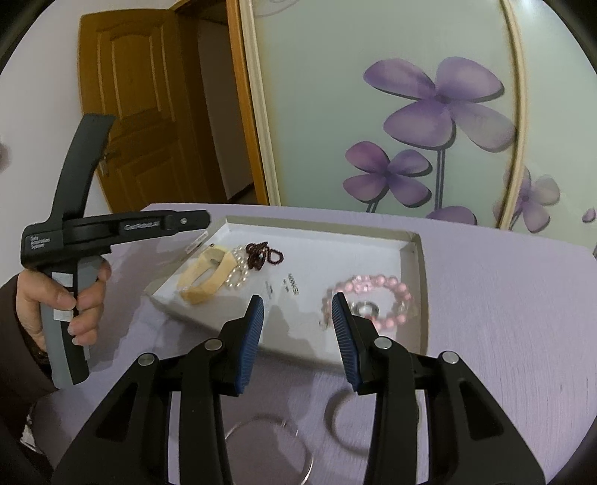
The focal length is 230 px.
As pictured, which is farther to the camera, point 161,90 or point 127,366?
point 161,90

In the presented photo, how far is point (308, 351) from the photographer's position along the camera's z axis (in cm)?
18.3

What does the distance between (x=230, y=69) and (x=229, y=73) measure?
5.9cm

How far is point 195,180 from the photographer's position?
63.50 inches

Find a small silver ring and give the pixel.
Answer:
(367, 309)

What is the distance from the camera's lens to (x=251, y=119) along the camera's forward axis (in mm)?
644

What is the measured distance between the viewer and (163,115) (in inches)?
46.48

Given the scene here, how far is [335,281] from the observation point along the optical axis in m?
0.248

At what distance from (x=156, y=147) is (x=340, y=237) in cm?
146.0

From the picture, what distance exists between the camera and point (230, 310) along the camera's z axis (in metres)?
0.229

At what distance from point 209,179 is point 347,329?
6.319ft

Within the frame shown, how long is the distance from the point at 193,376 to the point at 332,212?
0.351 metres

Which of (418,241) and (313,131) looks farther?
(313,131)

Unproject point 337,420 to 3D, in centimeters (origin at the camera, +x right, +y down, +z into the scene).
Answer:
(2.8, 12.9, 12.8)

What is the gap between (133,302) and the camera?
0.815 feet

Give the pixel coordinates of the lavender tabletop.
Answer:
[503,317]

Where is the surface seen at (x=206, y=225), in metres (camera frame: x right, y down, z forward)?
(-0.089, -0.016, 0.211)

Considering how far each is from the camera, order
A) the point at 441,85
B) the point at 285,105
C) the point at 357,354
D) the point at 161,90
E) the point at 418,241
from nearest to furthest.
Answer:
the point at 357,354 < the point at 418,241 < the point at 441,85 < the point at 285,105 < the point at 161,90

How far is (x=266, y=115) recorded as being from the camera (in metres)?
0.638
